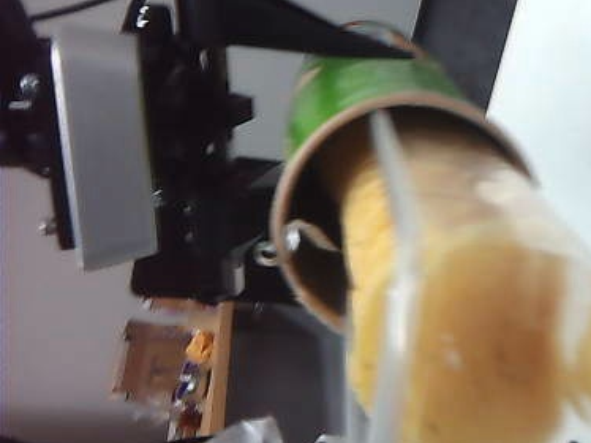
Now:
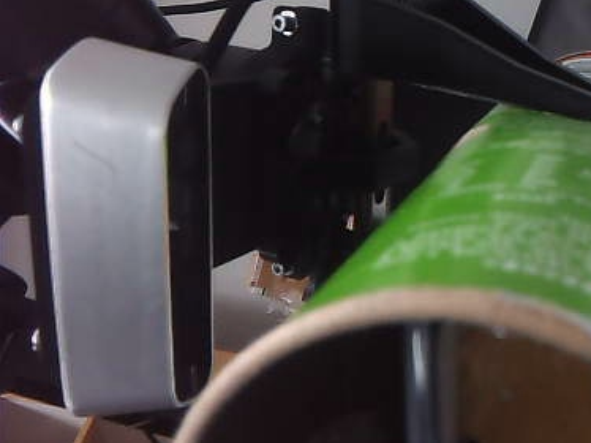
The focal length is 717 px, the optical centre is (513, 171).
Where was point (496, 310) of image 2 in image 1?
moved
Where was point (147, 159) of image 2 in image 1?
moved
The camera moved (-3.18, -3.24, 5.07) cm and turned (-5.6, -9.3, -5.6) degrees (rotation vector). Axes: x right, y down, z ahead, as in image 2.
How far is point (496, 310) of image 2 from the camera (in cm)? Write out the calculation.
Same point in image 1: it moved, so can't triangulate
Depth ≈ 8.5 cm
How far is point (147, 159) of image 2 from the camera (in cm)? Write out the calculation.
Same point in image 1: it moved, so can't triangulate
Depth ≈ 13.5 cm
